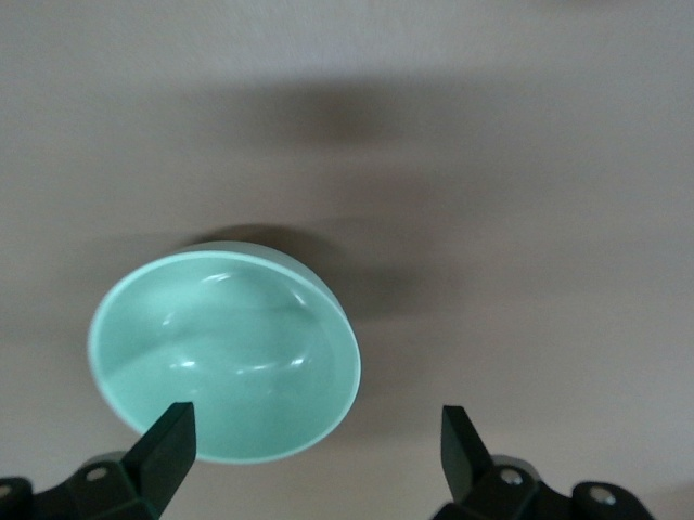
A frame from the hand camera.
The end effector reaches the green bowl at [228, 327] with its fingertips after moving 62 mm to the left, 9 mm up and 94 mm forward.
